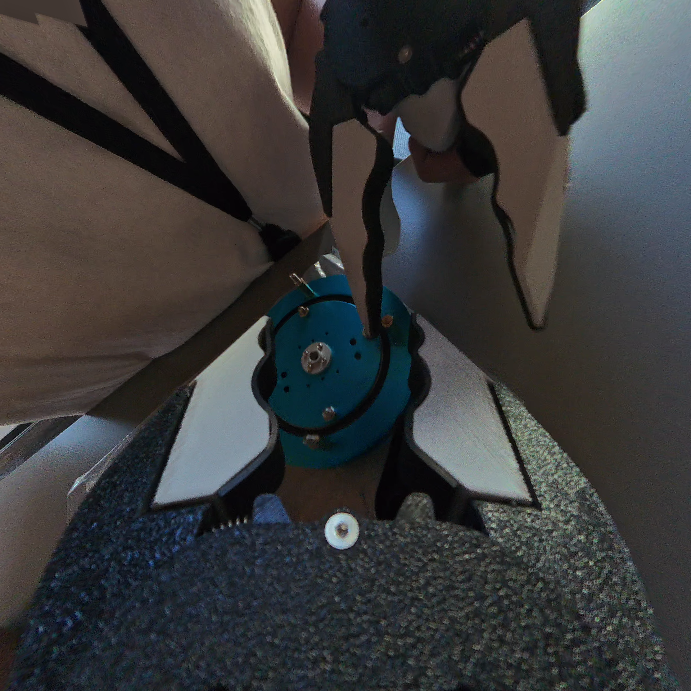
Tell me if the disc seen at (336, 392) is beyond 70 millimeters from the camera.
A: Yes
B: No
A
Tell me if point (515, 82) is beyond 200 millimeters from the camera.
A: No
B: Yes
A
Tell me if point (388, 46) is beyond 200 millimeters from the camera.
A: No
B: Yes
A
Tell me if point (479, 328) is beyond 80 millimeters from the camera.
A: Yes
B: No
A
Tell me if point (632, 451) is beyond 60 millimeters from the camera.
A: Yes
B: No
A
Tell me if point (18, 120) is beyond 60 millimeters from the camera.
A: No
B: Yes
B
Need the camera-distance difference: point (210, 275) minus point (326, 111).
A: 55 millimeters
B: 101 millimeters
B
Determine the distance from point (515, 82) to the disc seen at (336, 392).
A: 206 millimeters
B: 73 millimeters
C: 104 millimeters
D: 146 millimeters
D
